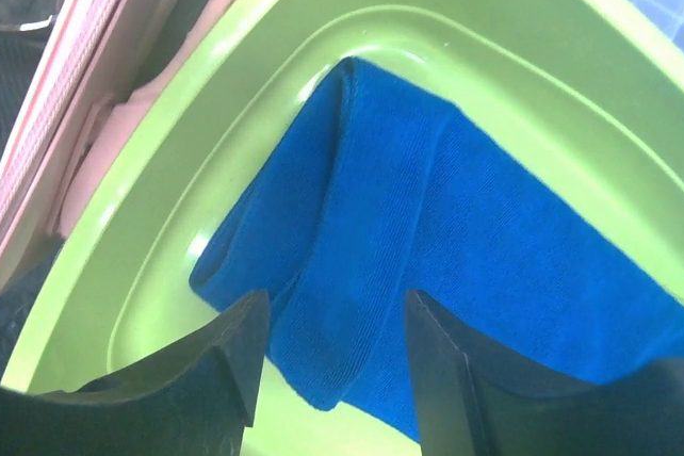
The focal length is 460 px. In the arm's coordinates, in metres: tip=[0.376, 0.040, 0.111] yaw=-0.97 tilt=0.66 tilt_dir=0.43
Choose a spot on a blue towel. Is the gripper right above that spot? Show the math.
Blue towel: at (389, 207)
Spot straight below the gripper: (316, 246)
Gap right in the picture ≈ 0.034 m
Gap up in the picture ≈ 0.019 m
Picture right, in the arm's axes = (cos(yaw), sin(yaw)) = (cos(-0.97), sin(-0.97)) = (0.565, -0.825)
Picture up, in the arm's axes = (-sin(yaw), cos(yaw)) = (0.825, 0.565)
Move = gap right × picture right + gap up × picture up = 0.034 × (0.565, -0.825) + 0.019 × (0.825, 0.565) = (0.035, -0.017) m
Target = tip + move = (0.376, 0.040) + (0.035, -0.017) = (0.411, 0.023) m
Length of the move = √(0.035² + (-0.017)²) = 0.039 m
Lined up (within 0.02 m)? 0.039 ≥ 0.02, so no
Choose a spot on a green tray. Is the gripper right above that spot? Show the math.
Green tray: at (537, 50)
Spot straight below the gripper: (316, 246)
Gap right in the picture ≈ 0.085 m
Gap up in the picture ≈ 0.084 m
Picture right, in the arm's axes = (cos(yaw), sin(yaw)) = (cos(-0.97), sin(-0.97)) = (0.565, -0.825)
Picture up, in the arm's axes = (-sin(yaw), cos(yaw)) = (0.825, 0.565)
Move = gap right × picture right + gap up × picture up = 0.085 × (0.565, -0.825) + 0.084 × (0.825, 0.565) = (0.117, -0.023) m
Target = tip + move = (0.376, 0.040) + (0.117, -0.023) = (0.493, 0.017) m
Length of the move = √(0.117² + (-0.023)²) = 0.119 m
Lined up (within 0.02 m)? 0.119 ≥ 0.02, so no
